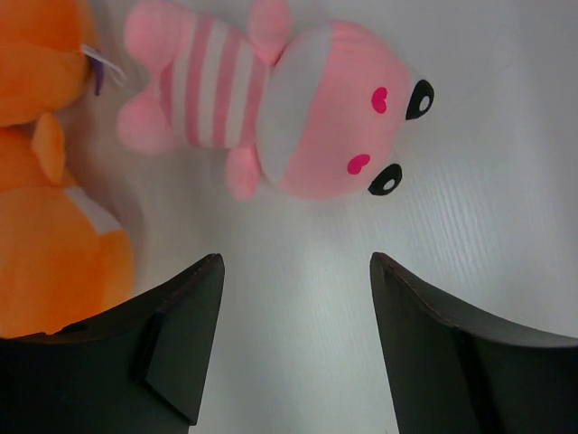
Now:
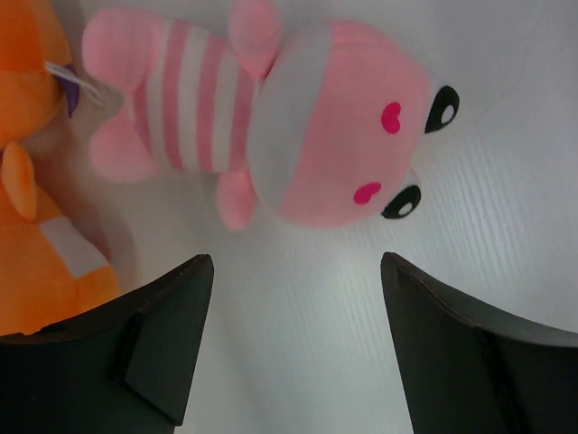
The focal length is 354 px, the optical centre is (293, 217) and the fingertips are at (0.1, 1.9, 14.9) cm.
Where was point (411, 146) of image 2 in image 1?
[395, 127]
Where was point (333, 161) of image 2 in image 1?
[332, 134]
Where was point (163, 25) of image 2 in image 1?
[192, 16]
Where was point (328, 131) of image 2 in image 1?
[329, 108]
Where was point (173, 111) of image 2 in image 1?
[195, 91]
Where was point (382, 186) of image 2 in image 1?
[371, 159]
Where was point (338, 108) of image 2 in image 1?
[338, 89]
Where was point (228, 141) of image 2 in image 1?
[242, 116]
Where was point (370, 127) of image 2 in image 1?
[362, 106]
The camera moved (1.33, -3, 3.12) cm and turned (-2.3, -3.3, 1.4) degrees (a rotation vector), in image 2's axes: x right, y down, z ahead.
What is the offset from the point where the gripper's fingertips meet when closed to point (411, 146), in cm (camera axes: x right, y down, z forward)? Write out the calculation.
In image 1: (395, 127)
Lens distortion: small
Corrected for the turn = (395, 127) rotated by (2.3, 3.3, -1.4) degrees = (416, 107)
Shift in y = 107 - 146 = -39 px
Pixels from centre = 107 - 217 = -110 px
Depth = (focal length × move down - pixels from centre × move ahead) / shift = (354 × (-3) - (-110) × 3.12) / (-39) = (-1062 - (-343.2)) / (-39) = -718.8 / (-39) = 18.4 cm
Right of the camera = (x - centre x) × depth / focal length = (411 - 293) × 18.4 / 354 = 6.1 cm
Down from the camera = (y - centre y) × depth / focal length = (146 - 217) × 18.4 / 354 = -3.7 cm
Offset = (right, down, depth) - fingertips = (6.1, -3.7, 18.4) - (0.1, 1.9, 14.9) = (6.0, -5.6, 3.5) cm
Between the fingers? no
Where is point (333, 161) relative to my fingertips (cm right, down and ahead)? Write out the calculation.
In image 1: (332, 134)
Lens distortion: small
Corrected for the turn = (332, 134) rotated by (2.3, 3.3, -1.4) degrees = (351, 117)
Shift in y = 117 - 161 = -44 px
Pixels from centre = 117 - 217 = -100 px
Depth = (focal length × move down - pixels from centre × move ahead) / shift = (354 × (-3) - (-100) × 3.12) / (-44) = (-1062 - (-312)) / (-44) = -750 / (-44) = 17.0 cm
Right of the camera = (x - centre x) × depth / focal length = (333 - 293) × 17.0 / 354 = 1.9 cm
Down from the camera = (y - centre y) × depth / focal length = (161 - 217) × 17.0 / 354 = -2.7 cm
Offset = (right, down, depth) - fingertips = (1.9, -2.7, 17.0) - (0.1, 1.9, 14.9) = (1.8, -4.6, 2.1) cm
Between the fingers? no
